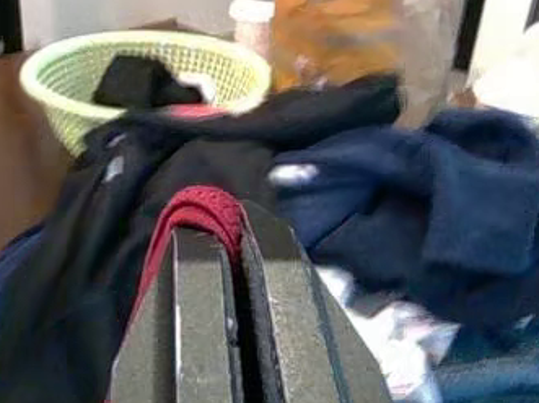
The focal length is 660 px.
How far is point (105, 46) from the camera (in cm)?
83.3
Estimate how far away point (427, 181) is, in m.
0.34
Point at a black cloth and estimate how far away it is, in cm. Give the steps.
Location: (135, 82)
Opposite edges: (101, 78), (195, 88)
Size in the image = √((195 − 101)² + (88 − 78)²) = 95 px
True size ≈ 11.4 cm
Depth = focal length × true size ÷ size in the image = 660 × 11.4 ÷ 95 = 79.2 cm
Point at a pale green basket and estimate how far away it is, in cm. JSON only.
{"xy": [61, 75], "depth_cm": 81.8}
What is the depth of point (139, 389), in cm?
7.4
